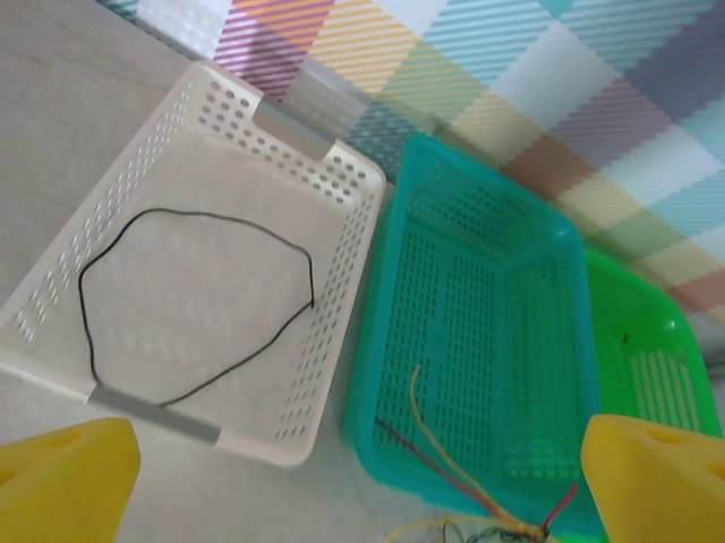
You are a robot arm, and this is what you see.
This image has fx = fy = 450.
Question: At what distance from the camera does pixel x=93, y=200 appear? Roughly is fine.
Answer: 30 cm

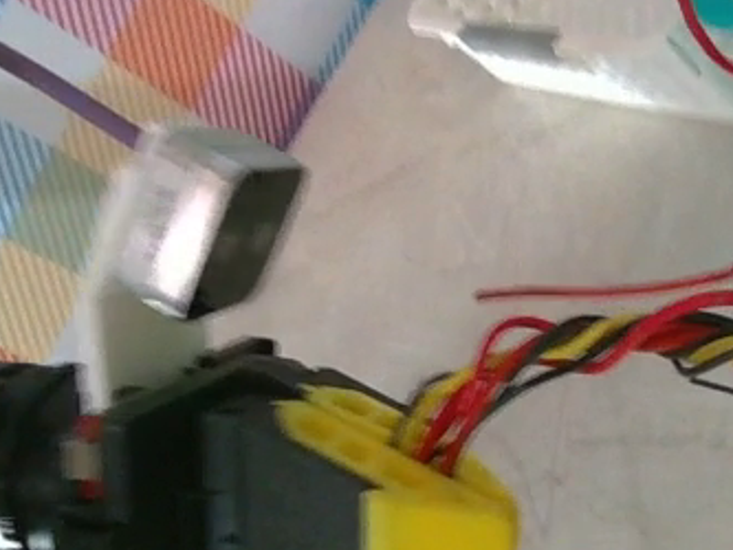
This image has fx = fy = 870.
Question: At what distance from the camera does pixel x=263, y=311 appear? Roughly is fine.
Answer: 67 cm

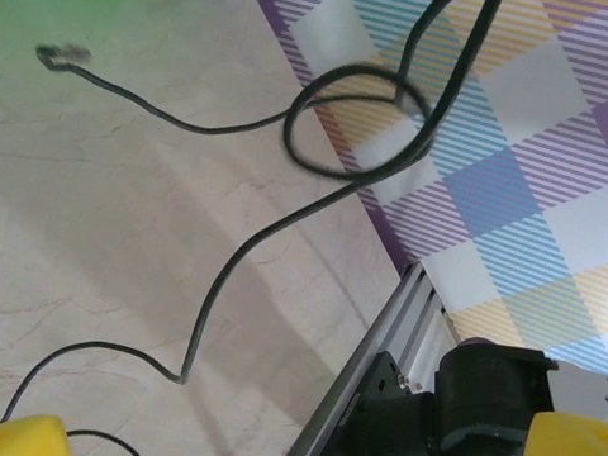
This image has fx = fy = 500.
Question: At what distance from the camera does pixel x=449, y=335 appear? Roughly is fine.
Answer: 66 cm

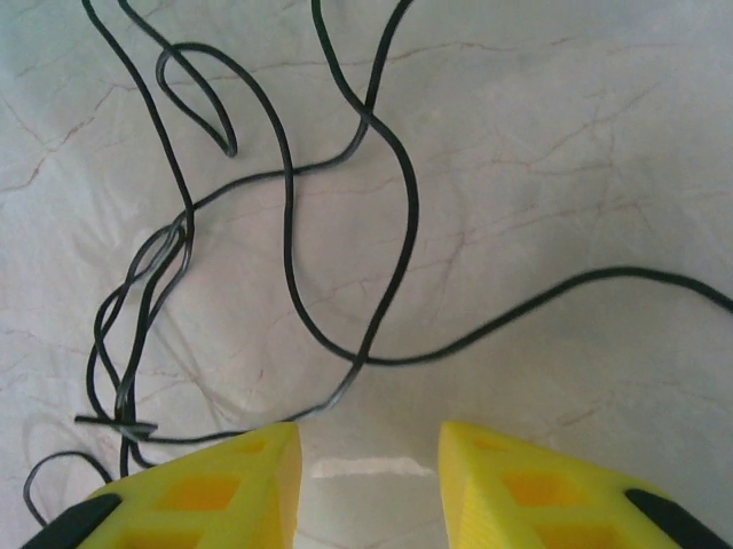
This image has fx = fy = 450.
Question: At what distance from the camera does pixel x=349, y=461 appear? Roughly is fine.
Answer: 11 cm

